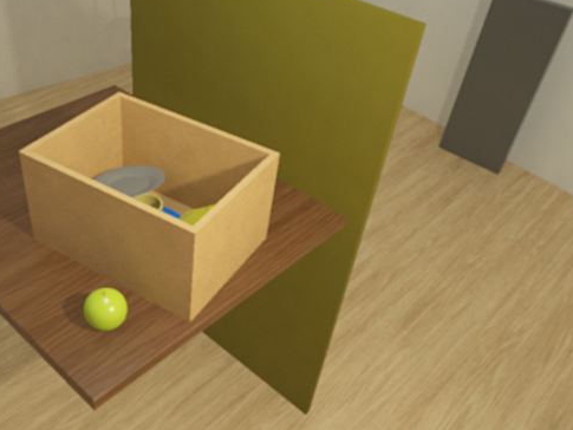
is the spot at [252, 129] nearer to camera compared to the spot at [227, 252]
Yes or no? no
Is the separation between the plate @ [132, 180] and the camera under 0.62 m? Yes or no? no
Tell me how far it is between the spot at [252, 129] and the plate @ [132, 180]. [m] approx. 0.42 m
How far does the spot at [135, 281] lie from the point of view of this shot, in m? approx. 1.14 m
Is the spot at [86, 158] nearer than 0.8 m to the camera or not? Yes or no? no
